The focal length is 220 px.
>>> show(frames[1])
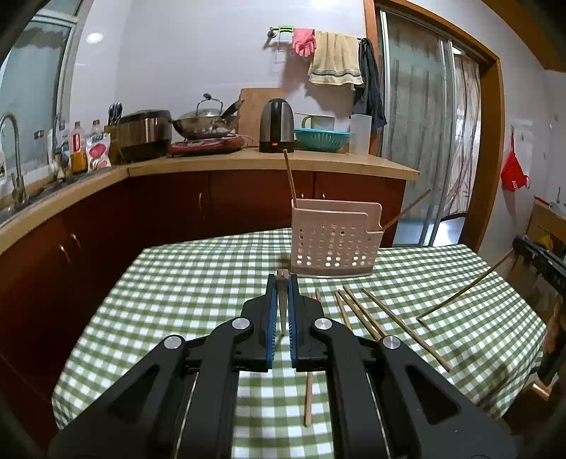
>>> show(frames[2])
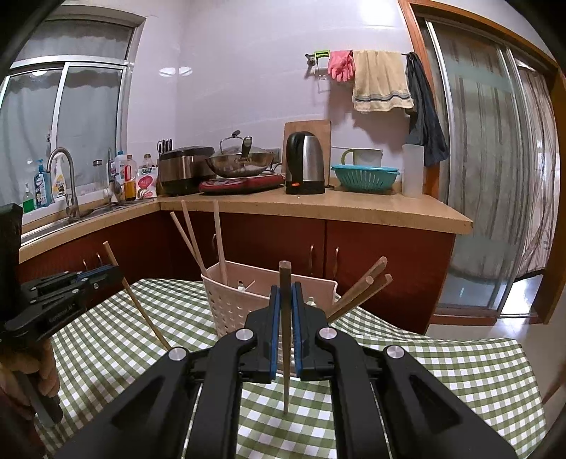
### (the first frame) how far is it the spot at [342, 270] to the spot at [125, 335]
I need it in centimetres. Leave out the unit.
42.5

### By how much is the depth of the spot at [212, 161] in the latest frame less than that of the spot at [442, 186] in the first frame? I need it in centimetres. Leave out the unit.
55.6

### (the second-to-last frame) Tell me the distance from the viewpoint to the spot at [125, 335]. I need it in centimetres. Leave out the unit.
25.4

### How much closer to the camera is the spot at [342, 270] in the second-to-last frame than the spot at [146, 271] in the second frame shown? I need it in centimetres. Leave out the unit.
38.1

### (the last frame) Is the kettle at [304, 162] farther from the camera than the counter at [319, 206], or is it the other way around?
kettle

